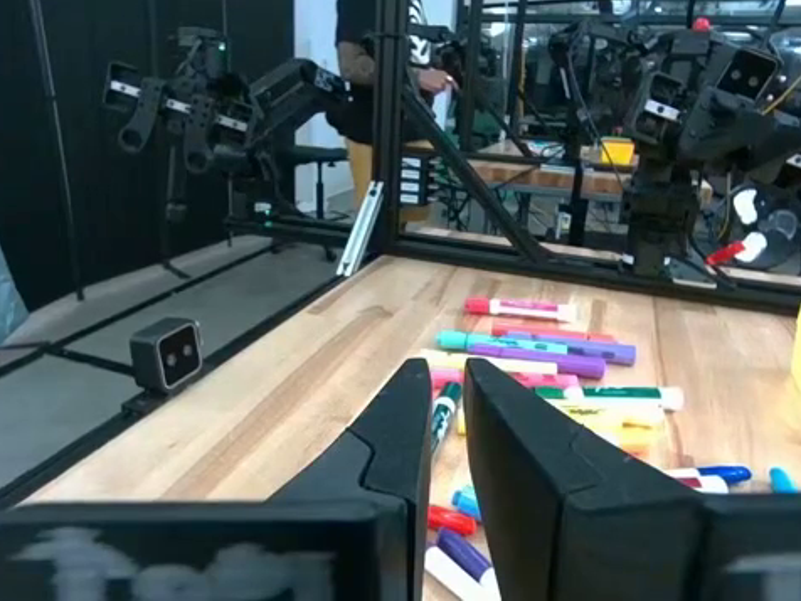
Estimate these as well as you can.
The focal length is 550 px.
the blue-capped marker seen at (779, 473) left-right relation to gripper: right
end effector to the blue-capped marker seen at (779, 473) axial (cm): 20.1
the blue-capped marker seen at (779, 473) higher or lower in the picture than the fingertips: lower
